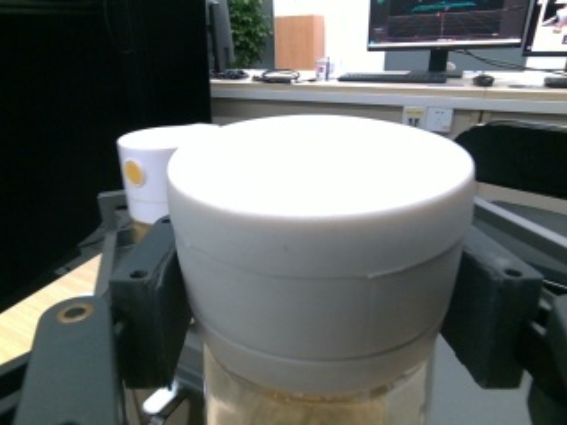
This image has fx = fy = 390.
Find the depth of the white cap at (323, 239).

Roughly 5.9 centimeters.

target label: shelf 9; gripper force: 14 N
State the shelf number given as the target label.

9

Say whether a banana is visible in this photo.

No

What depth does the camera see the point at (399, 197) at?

6.2 centimeters from the camera.

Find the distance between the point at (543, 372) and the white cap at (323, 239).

They're about 5.0 centimeters apart.

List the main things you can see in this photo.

White-capped containers, dark gripper fingers, monitors, keyboard, mouse, desk, plant

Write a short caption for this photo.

A gripper holding a white-lidded jar in an office

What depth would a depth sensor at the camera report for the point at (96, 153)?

About 150.6 centimeters from the camera.

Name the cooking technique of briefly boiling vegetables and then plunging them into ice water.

Blanching

